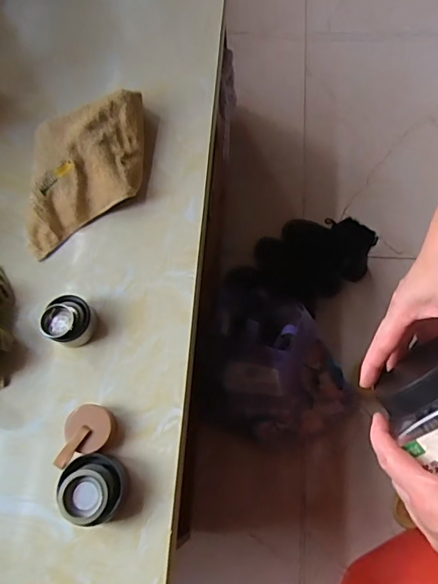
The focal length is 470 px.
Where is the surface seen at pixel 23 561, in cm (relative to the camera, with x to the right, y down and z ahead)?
(-22.7, 31.2, 55.4)

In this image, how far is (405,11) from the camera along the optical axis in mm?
1541

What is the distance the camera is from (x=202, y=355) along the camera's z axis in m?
0.846

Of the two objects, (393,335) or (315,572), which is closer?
(393,335)

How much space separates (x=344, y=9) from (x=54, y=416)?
1550mm

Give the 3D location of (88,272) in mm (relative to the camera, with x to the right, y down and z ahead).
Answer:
(-187, -28, 678)

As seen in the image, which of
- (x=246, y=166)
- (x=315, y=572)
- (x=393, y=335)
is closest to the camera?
(x=393, y=335)

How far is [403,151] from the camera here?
1.337 metres

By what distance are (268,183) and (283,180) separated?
1.82 inches

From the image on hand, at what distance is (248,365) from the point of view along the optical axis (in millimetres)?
842

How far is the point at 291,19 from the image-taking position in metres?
1.525

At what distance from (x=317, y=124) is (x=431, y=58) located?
429mm

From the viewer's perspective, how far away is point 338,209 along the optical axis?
1.294m

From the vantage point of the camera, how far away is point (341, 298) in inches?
45.99

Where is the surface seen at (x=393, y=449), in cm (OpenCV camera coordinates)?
(12.2, 11.0, 32.9)

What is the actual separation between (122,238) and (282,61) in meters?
1.081

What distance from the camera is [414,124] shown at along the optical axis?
136.0cm

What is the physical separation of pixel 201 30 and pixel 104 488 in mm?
831

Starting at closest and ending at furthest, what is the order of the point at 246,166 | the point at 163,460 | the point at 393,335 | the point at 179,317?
the point at 393,335, the point at 163,460, the point at 179,317, the point at 246,166

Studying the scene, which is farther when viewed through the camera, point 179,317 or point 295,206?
point 295,206

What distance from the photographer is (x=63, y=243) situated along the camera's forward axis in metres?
0.692

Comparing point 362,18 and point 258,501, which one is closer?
point 258,501

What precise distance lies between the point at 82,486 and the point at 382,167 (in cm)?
115.1
